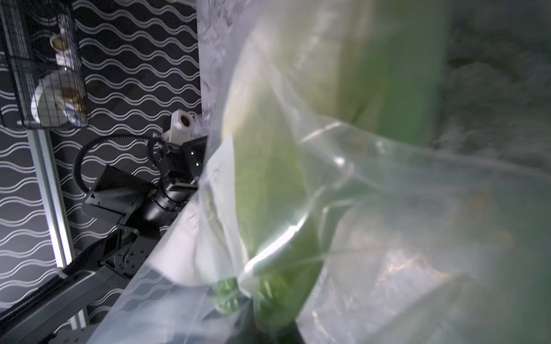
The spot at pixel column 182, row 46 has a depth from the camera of 615 mm.
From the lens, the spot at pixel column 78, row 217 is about 552 mm away.
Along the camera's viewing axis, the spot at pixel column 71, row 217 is 543 mm out.
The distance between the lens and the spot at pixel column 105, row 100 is 540 mm.
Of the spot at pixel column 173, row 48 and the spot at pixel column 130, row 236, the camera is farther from the spot at pixel column 173, row 48.
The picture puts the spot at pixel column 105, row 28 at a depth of 515 mm.
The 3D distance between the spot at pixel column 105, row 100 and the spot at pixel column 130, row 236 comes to 425 mm.
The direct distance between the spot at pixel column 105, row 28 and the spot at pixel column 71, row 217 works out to 493 mm.
